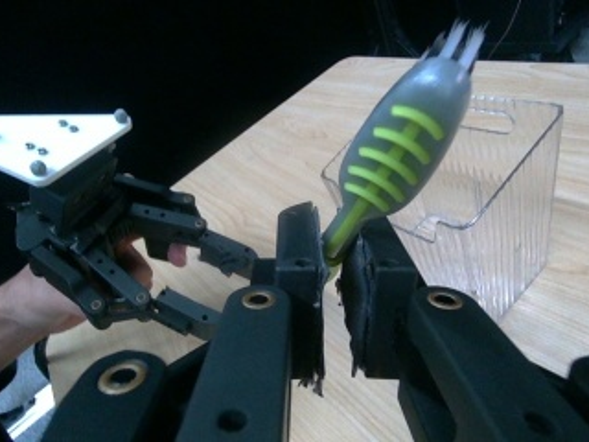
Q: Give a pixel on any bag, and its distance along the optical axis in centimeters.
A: I can't spot any bag.
Q: Can you tell if the handle @ 339,244 is closer to the camera than point 181,50?
A: Yes
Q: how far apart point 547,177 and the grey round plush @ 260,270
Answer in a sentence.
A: I can't find the grey round plush in this picture.
Q: Calculate the distance from point 527,192 to point 277,85. Tell me briefly.
A: Around 121.4 cm.
